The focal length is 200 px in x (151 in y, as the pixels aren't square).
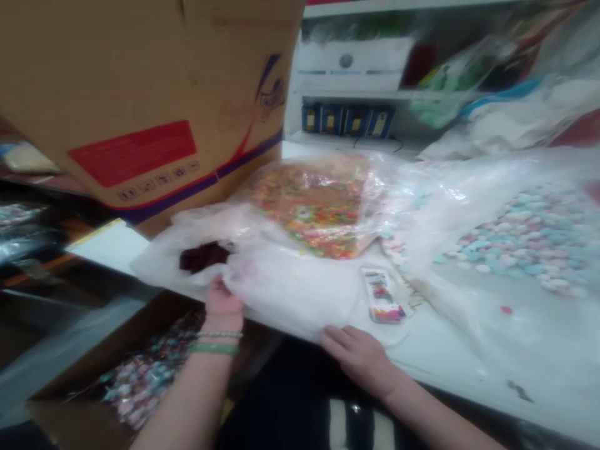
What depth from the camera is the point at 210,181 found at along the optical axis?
0.569m

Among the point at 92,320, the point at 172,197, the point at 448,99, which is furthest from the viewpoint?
the point at 92,320

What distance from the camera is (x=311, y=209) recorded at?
675 mm

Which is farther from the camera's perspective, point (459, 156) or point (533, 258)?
point (459, 156)

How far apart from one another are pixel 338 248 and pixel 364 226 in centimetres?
10.9

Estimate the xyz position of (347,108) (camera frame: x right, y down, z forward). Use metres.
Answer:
(0.269, -0.876, 1.143)

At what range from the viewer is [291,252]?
1.698ft

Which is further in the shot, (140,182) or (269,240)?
(269,240)

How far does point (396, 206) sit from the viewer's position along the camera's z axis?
0.553 m

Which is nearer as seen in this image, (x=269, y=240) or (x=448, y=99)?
(x=269, y=240)

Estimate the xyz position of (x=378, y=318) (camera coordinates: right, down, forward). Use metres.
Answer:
(0.158, 0.250, 0.396)

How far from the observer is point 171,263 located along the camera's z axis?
454 millimetres

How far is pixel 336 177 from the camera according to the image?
2.331 feet

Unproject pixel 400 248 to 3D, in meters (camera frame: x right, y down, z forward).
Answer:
(0.262, 0.082, 0.518)

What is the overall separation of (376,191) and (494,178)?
0.264 meters

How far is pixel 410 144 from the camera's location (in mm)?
1209

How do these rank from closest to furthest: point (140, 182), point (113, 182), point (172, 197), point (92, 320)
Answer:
point (113, 182)
point (140, 182)
point (172, 197)
point (92, 320)

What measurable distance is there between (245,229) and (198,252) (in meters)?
0.133

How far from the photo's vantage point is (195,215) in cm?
53.9

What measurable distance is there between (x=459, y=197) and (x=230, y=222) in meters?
0.573

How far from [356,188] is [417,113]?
1.963ft

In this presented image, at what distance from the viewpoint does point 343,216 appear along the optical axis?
63.8 centimetres

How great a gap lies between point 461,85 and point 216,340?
129.2 cm
